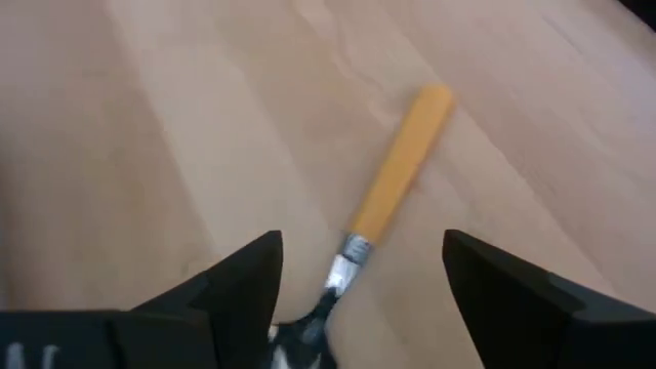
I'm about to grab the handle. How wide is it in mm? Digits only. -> 16
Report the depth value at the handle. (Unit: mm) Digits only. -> 168
